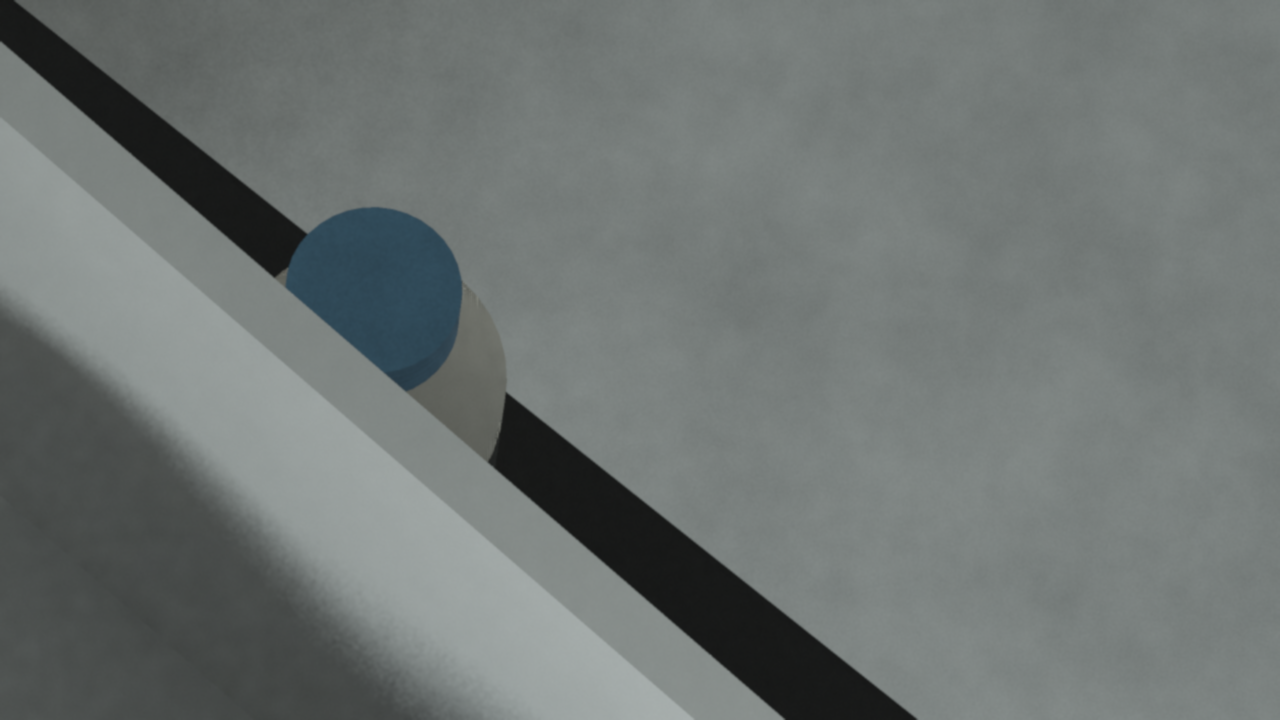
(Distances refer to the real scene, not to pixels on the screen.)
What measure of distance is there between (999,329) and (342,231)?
0.974 meters

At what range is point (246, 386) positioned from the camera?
2.594 feet

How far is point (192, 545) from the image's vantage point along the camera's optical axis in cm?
89.8

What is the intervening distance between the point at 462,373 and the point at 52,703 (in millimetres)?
140

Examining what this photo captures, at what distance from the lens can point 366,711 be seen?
898 millimetres

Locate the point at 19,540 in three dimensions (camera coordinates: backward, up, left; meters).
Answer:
(-0.978, -0.035, 0.121)

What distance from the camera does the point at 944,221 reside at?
182.4cm

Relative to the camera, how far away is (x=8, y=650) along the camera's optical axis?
0.971 metres

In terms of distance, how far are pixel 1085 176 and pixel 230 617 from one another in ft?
3.125

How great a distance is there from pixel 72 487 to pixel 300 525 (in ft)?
0.363

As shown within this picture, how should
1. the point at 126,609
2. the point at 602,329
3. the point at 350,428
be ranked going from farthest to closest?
the point at 602,329, the point at 126,609, the point at 350,428

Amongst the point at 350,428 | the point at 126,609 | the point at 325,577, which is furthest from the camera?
the point at 126,609

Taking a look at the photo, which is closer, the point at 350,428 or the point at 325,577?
the point at 350,428

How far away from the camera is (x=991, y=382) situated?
180.5 centimetres

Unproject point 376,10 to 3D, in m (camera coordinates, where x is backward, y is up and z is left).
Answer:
(-1.835, 0.128, 0.096)

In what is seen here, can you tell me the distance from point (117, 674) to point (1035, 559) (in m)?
0.848

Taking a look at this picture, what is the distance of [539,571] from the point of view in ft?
2.484

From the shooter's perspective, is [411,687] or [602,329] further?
[602,329]

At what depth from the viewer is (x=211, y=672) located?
0.965 m

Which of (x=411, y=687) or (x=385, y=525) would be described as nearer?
(x=385, y=525)

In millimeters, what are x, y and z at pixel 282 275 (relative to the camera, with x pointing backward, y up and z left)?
(-893, 15, 64)

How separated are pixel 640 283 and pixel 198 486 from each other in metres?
0.950

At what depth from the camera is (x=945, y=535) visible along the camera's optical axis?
1784 millimetres
